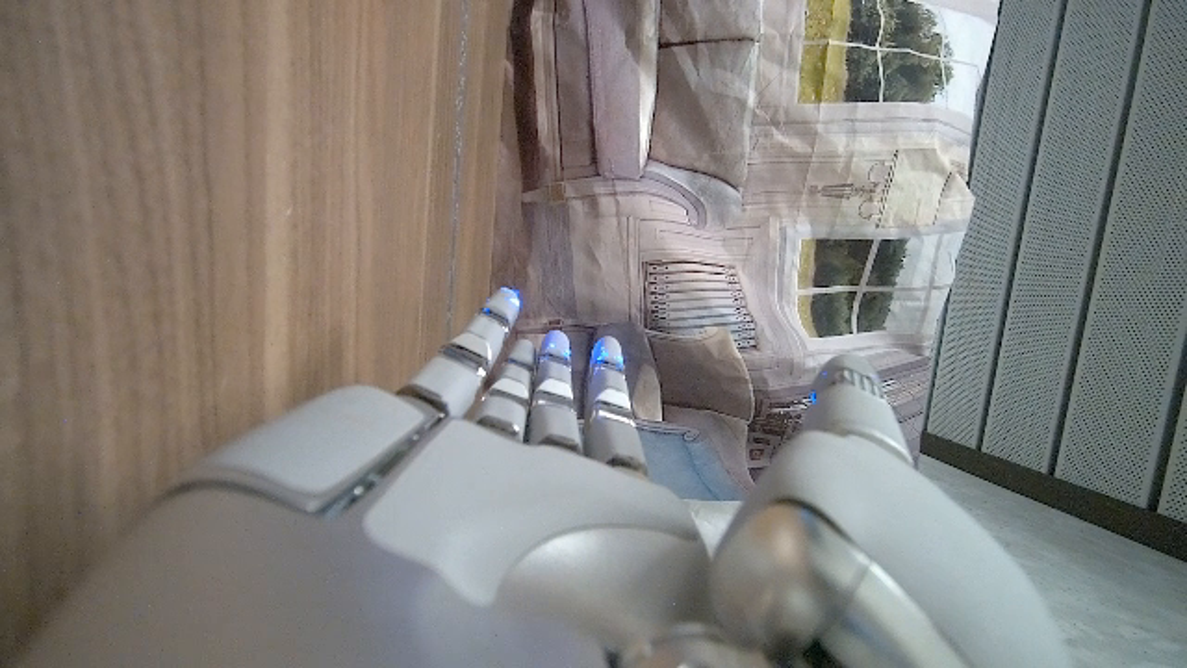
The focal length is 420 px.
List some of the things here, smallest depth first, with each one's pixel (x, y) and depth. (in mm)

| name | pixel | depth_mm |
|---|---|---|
| printed fabric backdrop | [789, 179] | 663 |
| gray perforated panel | [1085, 110] | 1157 |
| gray perforated panel | [1015, 97] | 1290 |

